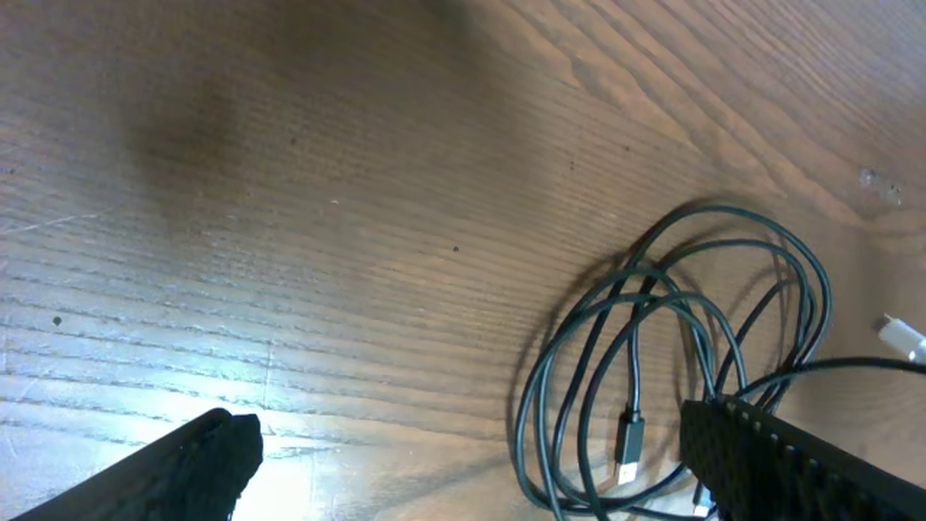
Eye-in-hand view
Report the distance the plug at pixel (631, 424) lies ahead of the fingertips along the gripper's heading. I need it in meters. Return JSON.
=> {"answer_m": 0.131}
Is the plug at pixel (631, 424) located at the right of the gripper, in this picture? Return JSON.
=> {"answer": true}
